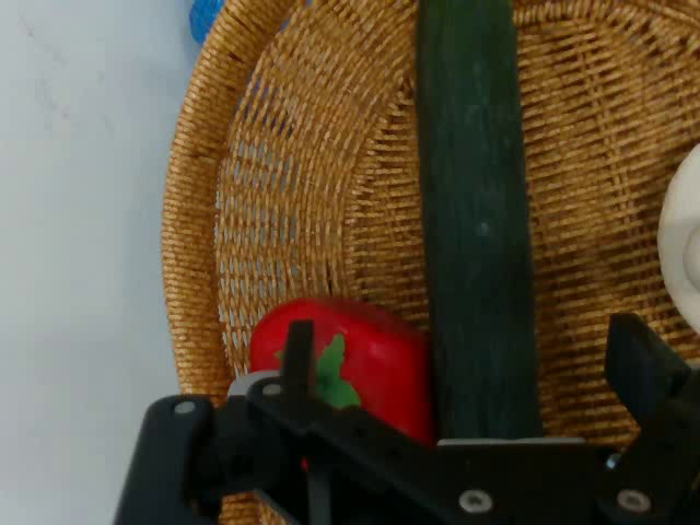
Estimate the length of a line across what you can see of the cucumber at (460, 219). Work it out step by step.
Physical size ≈ 3.7 cm
Opposite edges: (422, 222), (528, 215)
Size in the image = √((528 − 422)² + (222 − 215)²) = 106 px
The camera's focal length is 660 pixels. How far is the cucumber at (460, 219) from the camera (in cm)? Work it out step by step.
Depth = focal length × physical size ÷ size in the image = 660 × 3.7 ÷ 106 = 23.0 cm
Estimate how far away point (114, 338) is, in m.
0.377
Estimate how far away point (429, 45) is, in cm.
24.2
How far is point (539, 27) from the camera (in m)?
0.254
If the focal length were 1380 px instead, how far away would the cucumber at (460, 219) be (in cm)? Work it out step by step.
Depth = focal length × physical size ÷ size in the image = 1380 × 3.7 ÷ 106 = 48.2 cm
